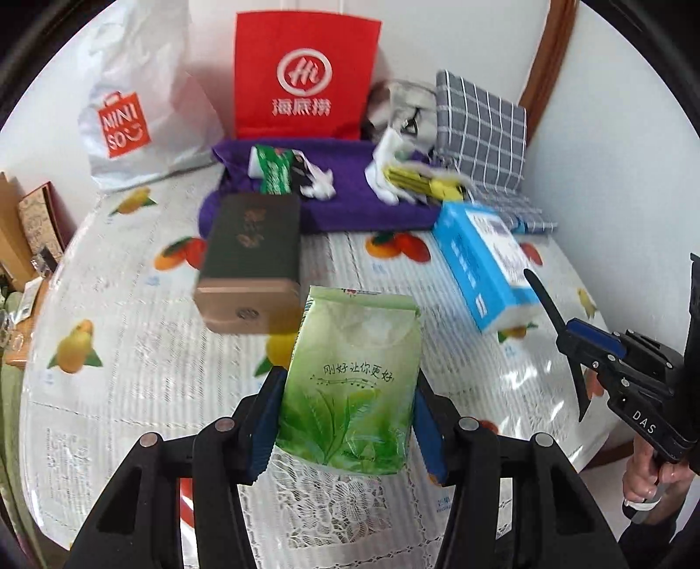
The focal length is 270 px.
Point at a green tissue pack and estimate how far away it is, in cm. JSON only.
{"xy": [346, 413], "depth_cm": 9.2}
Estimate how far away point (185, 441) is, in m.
0.068
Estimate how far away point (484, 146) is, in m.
0.407
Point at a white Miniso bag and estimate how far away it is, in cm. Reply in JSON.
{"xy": [144, 137], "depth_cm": 24.3}
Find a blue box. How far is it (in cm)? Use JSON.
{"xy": [487, 261], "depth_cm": 24.5}
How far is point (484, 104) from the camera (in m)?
0.367
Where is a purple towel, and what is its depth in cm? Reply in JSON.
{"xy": [355, 208], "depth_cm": 29.0}
